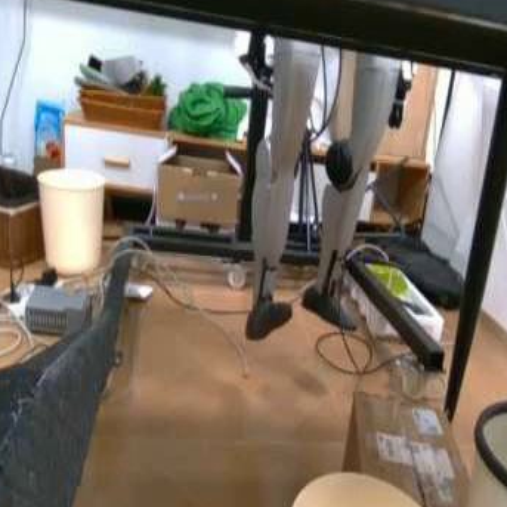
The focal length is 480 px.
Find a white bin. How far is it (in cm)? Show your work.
Position in the image: (71, 194)
Opposite edges: (42, 221), (102, 221)
Apparent span = 102 − 42 = 60 px
Physical span ≈ 21.5 cm
Distance from the camera = focal length × physical span ÷ apparent span = 480 × 21.5 ÷ 60 = 172.0 cm
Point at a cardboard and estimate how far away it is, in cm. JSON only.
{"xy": [399, 442], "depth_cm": 93.1}
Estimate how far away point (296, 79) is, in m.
1.039
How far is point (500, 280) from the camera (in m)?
1.916
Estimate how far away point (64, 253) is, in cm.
178.9
